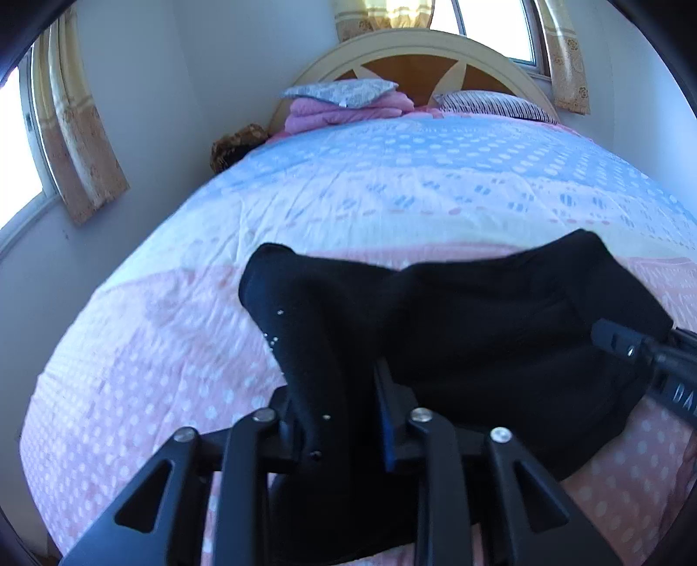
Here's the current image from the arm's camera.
Between point (351, 382) and point (357, 160), the one that comes first in depth is point (351, 382).
Between point (318, 274) and point (519, 277), the one that comes first in depth is point (318, 274).
Between point (509, 269) and point (248, 171), the one that comes first in depth is point (509, 269).
Relative to the camera, point (563, 260) sits at a depth of 14 cm.
